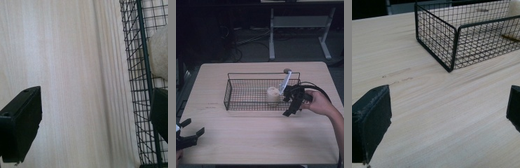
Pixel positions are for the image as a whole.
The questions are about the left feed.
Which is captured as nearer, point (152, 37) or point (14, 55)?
point (152, 37)

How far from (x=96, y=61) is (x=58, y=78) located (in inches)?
2.16

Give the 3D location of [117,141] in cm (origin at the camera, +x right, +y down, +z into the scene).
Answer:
(4.2, 7.3, 19.4)

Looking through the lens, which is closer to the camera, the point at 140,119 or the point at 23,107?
the point at 23,107

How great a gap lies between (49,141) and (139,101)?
0.128 meters

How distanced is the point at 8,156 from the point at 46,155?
14.7 centimetres

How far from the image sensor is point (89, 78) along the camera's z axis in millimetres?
201

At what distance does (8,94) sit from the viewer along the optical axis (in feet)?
0.679

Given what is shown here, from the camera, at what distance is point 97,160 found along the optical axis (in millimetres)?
194

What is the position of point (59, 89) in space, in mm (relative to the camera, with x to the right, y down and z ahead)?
(-33, 7, 203)

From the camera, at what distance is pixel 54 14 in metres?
0.210

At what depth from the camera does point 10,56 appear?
0.690 feet

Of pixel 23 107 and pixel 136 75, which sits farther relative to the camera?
pixel 136 75

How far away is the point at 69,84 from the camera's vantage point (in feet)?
0.665

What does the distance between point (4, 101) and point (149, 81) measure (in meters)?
0.185

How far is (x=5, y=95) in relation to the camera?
8.16 inches

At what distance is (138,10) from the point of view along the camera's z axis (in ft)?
0.400
